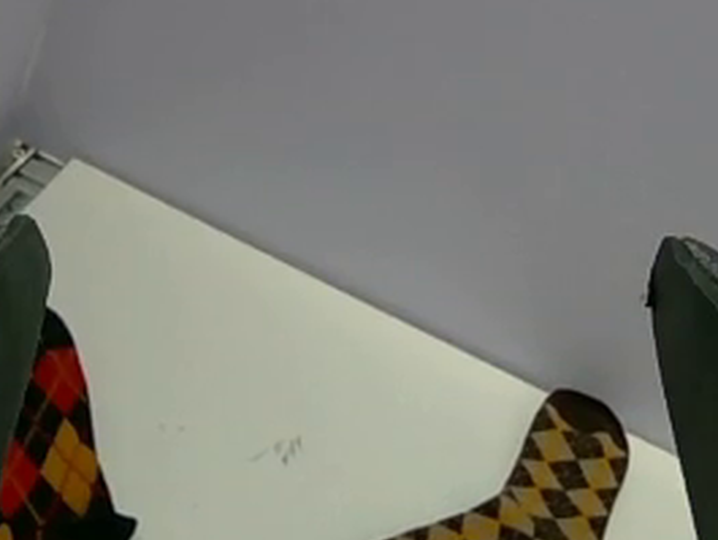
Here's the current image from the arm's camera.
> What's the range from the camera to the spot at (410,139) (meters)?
The distance between the lens and the spot at (410,139) is 0.774 meters.
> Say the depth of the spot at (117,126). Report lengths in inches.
The z-distance from the camera to the spot at (117,126) is 32.8 inches.
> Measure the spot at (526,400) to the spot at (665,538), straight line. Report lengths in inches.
Measured in 3D, the distance from the spot at (526,400) to the spot at (665,538) is 5.6 inches.
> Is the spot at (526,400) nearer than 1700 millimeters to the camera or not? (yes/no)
Yes
